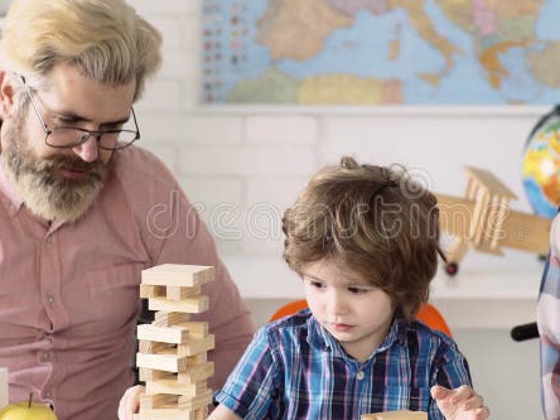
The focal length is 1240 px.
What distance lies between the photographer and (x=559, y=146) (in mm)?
3209

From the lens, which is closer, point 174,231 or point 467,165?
point 174,231

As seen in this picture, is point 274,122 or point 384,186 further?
point 274,122

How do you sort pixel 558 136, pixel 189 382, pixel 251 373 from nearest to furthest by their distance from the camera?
pixel 189 382 < pixel 251 373 < pixel 558 136

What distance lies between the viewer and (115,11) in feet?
7.39

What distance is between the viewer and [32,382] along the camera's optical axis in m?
2.30

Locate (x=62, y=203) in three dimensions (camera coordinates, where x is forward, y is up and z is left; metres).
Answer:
(2.24, 0.01, 0.39)

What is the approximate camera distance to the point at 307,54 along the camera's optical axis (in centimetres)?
356

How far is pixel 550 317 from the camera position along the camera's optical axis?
2.09 meters

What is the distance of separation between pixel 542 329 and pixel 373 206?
14.9 inches

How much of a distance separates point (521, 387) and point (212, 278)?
1.89 meters

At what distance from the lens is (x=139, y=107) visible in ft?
11.8

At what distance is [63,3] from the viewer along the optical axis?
223 centimetres

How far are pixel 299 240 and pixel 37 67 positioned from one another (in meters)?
0.60

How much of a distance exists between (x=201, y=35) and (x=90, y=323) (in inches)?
56.8

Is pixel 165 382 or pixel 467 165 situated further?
pixel 467 165

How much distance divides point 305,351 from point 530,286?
133 centimetres

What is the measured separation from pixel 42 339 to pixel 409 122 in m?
1.60

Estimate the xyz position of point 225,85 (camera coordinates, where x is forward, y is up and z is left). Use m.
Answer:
(3.58, 0.36, 0.16)

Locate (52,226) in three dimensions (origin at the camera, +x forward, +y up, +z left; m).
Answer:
(2.28, -0.03, 0.41)

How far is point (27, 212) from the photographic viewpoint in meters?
2.29

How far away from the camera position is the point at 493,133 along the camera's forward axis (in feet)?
11.7

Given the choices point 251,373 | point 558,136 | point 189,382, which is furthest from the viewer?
point 558,136
